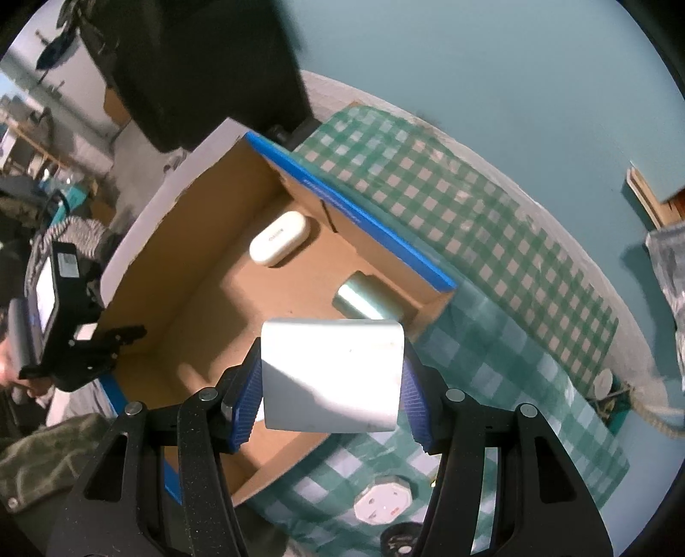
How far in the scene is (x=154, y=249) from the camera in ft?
0.703

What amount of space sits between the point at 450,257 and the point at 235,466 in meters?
0.592

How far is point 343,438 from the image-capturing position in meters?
0.244

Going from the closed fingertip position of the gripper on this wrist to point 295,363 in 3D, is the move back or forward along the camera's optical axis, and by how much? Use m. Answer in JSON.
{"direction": "back", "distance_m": 0.026}

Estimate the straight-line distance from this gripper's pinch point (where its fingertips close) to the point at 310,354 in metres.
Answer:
0.028

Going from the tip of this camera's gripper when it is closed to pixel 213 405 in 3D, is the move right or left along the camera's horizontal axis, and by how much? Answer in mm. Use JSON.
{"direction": "left", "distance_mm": 38}

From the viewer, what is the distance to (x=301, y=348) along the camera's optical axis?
4.09 inches

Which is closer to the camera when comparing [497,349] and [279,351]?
[279,351]

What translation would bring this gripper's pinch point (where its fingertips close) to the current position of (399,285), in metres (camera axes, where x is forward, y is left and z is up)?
(0.135, -0.067, 0.028)

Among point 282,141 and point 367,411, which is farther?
point 282,141

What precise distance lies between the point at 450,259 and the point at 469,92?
16.06 inches

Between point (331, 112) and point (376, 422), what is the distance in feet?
3.541

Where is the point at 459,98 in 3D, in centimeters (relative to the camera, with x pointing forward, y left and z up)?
(47.1, -30.3, 42.6)

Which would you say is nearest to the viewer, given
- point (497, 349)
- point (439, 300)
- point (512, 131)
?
point (439, 300)

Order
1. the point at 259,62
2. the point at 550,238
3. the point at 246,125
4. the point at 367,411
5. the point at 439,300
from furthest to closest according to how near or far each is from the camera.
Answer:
the point at 246,125
the point at 259,62
the point at 550,238
the point at 439,300
the point at 367,411

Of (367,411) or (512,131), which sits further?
(512,131)

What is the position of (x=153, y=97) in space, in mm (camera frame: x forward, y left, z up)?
(460, 481, 484)

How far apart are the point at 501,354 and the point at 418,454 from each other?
0.461 feet

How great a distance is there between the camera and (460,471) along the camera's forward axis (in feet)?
0.148

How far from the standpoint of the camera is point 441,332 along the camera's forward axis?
0.253 meters

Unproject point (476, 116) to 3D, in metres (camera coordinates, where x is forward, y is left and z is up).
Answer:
(0.477, -0.347, 0.386)

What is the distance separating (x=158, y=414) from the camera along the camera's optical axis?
6.6cm

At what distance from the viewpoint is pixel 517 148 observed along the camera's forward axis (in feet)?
1.502

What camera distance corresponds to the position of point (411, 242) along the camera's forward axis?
279mm

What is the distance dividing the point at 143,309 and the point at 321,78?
90.8 cm

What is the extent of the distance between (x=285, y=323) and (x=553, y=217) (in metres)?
0.753

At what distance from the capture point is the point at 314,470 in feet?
0.783
